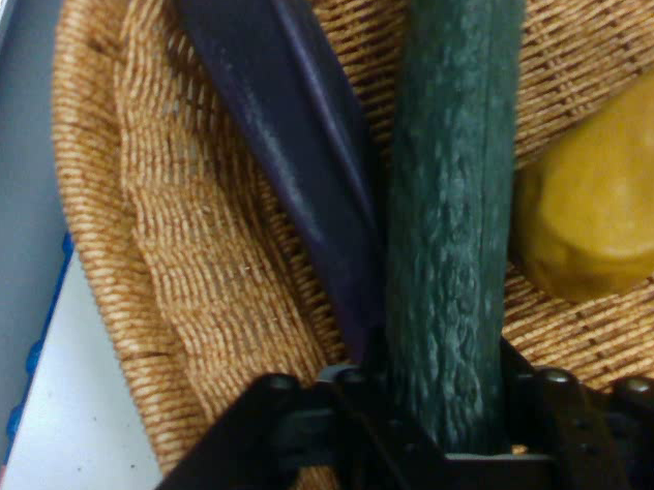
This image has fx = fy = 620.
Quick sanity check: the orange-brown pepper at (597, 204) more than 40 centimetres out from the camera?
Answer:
no
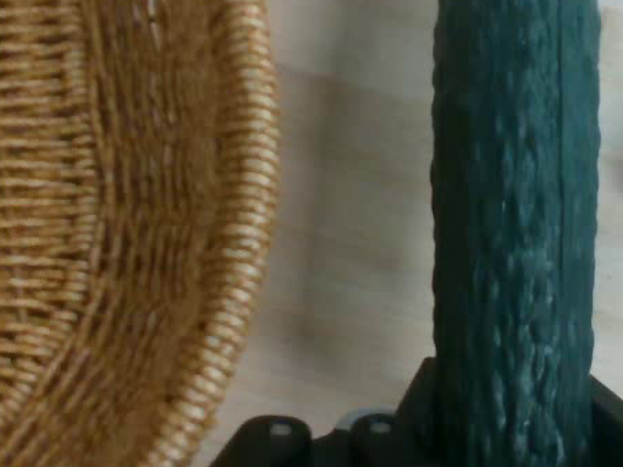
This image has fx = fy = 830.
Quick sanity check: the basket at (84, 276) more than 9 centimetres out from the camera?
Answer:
yes
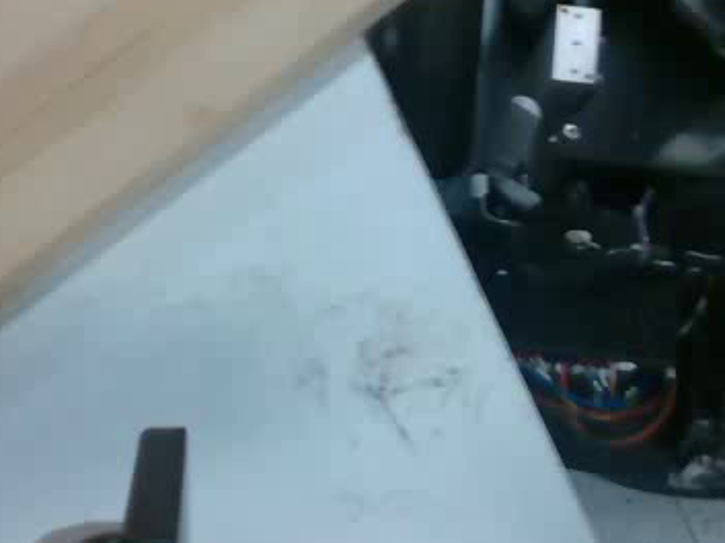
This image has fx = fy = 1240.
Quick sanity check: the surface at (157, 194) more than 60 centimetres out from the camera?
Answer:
no
